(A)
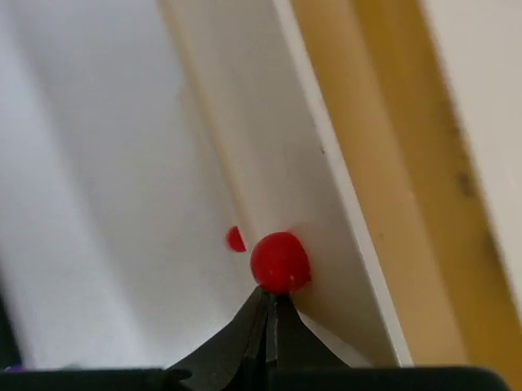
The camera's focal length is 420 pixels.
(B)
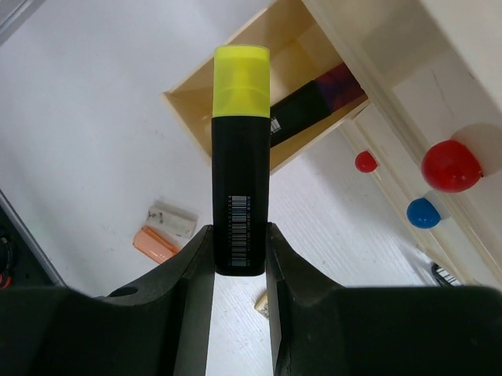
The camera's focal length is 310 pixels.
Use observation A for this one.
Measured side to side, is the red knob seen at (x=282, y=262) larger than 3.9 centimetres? no
